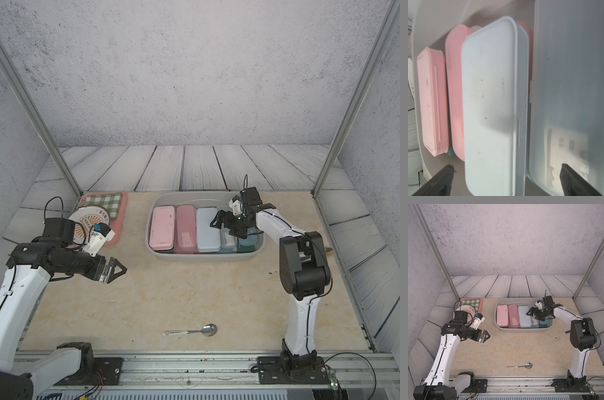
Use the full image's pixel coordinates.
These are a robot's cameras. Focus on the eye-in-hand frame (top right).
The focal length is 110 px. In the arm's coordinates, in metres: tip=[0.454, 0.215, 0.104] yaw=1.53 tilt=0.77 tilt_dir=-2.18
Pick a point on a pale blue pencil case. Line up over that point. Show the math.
Pale blue pencil case: at (492, 102)
Spot straight below the gripper: (518, 156)
Gap right in the image ≈ -0.031 m
Gap up in the image ≈ 0.049 m
Image right, in the arm's axes = (cos(yaw), sin(yaw)) = (cos(1.53), sin(1.53)) = (0.041, 0.999)
Image up, in the arm's axes = (-sin(yaw), cos(yaw)) = (-0.999, 0.041)
Move = gap right · image right + gap up · image up = -0.031 · (0.041, 0.999) + 0.049 · (-0.999, 0.041) = (-0.050, -0.029) m
New position = tip + move = (0.454, 0.215) + (-0.050, -0.029) = (0.404, 0.186) m
Length of the move = √((-0.050)² + (-0.029)²) = 0.058 m
Lined up before moving (within 0.02 m)? 0.058 ≥ 0.02, so no
